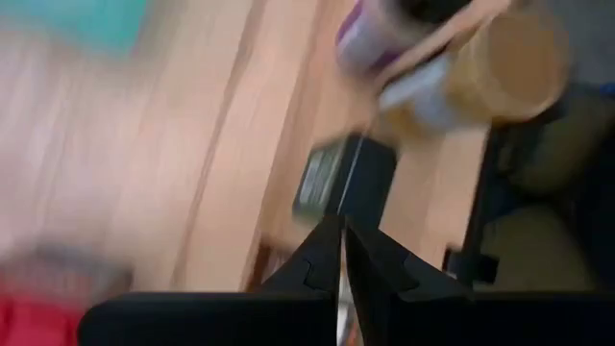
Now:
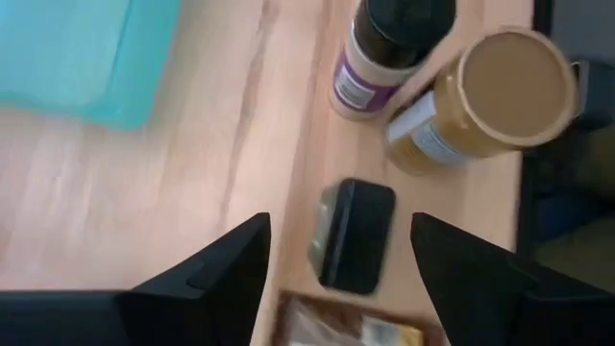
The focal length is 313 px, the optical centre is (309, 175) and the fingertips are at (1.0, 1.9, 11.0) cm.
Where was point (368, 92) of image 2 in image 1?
[371, 55]
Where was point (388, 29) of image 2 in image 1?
out of view
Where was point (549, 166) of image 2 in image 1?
[507, 152]
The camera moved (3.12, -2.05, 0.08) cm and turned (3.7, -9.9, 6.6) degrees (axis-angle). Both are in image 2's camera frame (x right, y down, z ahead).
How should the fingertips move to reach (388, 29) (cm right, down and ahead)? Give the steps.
Match in image 1: out of view, so can't triangulate
Depth by eye ~ 13.9 cm
Right of the camera = (x - centre x) * depth / focal length = (388 - 309) * 13.9 / 313 = 3.5 cm
Down from the camera = (y - centre y) * depth / focal length = (29 - 175) * 13.9 / 313 = -6.5 cm
Offset = (right, down, depth) - fingertips = (3.5, -6.5, 13.9) - (1.0, 1.9, 11.0) = (2.5, -8.4, 2.9) cm
Is that point where the fingertips would close? no
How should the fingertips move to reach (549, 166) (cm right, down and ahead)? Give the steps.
Match in image 1: (507, 152)
Lens distortion: small
With the camera's turn undone = (507, 152) rotated by (-3.7, 9.9, -6.6) degrees = (588, 141)
Parallax in x = 588 - 549 = 39 px
Pixels from centre = 588 - 309 = 279 px
Depth = (focal length * move right - pixels from centre * move ahead) / parallax = (313 * 3.12 - 279 * 0.08) / 39 = (976.56 - 22.32) / 39 = 954.24 / 39 = 24.5 cm
Right of the camera ~ 19.0 cm
Down from the camera ~ -0.7 cm
Offset = (right, down, depth) - fingertips = (19.0, -0.7, 24.5) - (1.0, 1.9, 11.0) = (18.0, -2.6, 13.5) cm
Is that point where the fingertips would close? no
